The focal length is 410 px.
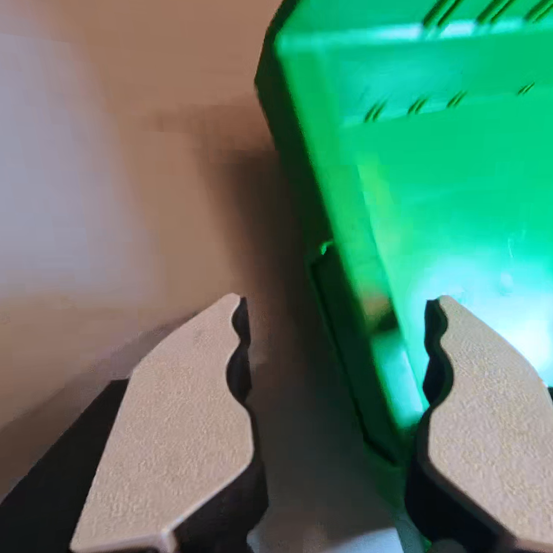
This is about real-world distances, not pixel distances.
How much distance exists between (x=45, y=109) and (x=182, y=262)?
0.219ft

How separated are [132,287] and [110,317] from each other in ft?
0.044

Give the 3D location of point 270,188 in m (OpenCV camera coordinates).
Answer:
(-0.001, -0.035, 0.180)

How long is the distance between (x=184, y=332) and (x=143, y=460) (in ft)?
0.135

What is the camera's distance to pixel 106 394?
0.305 ft

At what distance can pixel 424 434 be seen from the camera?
0.072m

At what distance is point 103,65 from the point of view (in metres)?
0.172

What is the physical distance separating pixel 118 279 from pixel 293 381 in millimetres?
78

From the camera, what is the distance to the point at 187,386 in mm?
92

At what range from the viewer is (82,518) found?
0.066 metres

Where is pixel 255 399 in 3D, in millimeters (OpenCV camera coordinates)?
(-8, 51, 168)

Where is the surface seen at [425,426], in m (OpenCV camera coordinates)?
(0.029, 0.029, 0.074)

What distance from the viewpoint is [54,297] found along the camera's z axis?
0.520ft

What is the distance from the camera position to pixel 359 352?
5.06 inches

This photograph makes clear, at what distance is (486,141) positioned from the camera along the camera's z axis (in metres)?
0.202

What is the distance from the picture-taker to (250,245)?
176 mm
